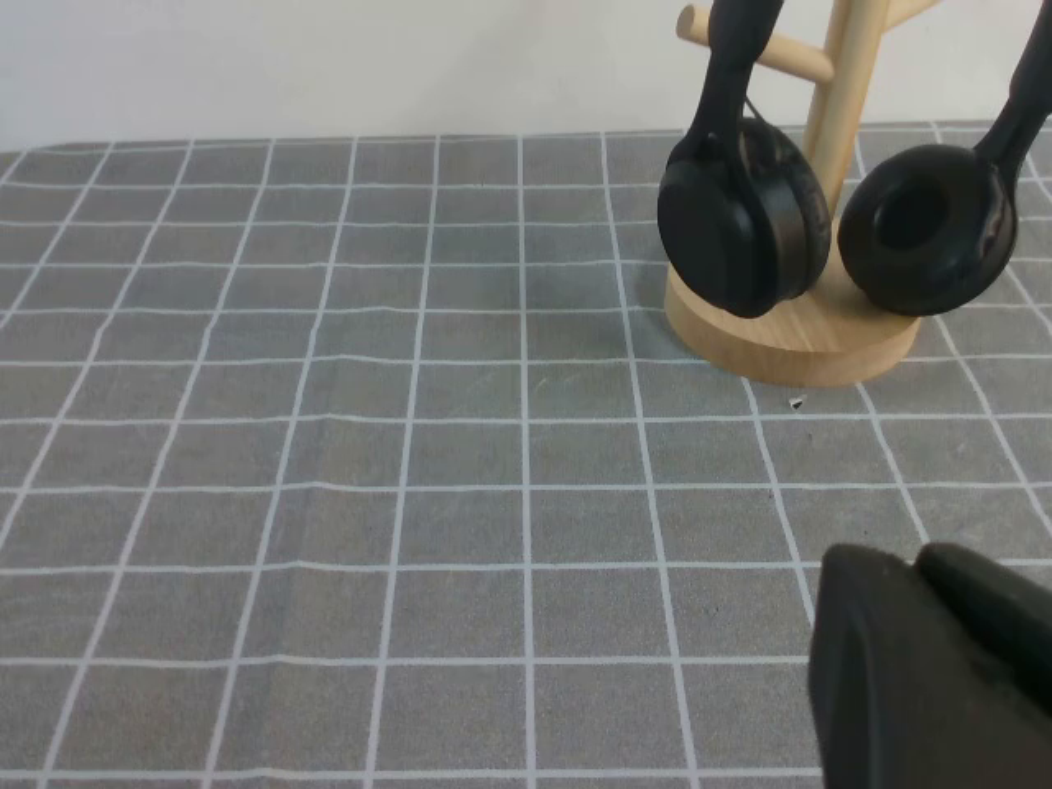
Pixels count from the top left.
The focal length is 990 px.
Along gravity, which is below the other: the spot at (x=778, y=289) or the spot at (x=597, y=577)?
the spot at (x=597, y=577)
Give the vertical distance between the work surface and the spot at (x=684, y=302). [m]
0.018 meters
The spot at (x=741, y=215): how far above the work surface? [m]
0.105 meters
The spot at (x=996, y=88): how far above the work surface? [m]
0.024 meters
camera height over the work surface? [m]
0.287 meters
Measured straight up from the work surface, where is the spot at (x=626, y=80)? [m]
0.034 meters
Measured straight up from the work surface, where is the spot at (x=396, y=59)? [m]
0.049 meters
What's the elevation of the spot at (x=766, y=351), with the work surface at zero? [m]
0.016 meters
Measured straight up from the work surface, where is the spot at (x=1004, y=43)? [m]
0.051 meters
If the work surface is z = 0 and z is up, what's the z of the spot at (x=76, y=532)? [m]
0.000 meters
